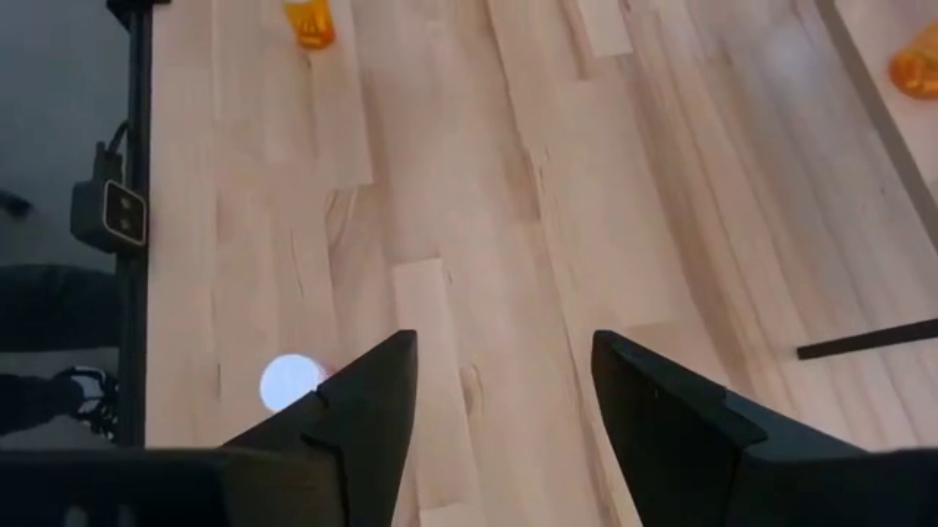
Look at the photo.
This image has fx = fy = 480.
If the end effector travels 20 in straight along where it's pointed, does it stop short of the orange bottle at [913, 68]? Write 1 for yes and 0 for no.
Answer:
0
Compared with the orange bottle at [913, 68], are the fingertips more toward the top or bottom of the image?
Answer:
bottom
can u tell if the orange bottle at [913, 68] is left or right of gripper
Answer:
right
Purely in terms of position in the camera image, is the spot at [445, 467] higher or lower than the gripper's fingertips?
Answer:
lower
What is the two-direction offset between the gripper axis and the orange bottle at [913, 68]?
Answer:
10.2 in to the right / 2.7 in up
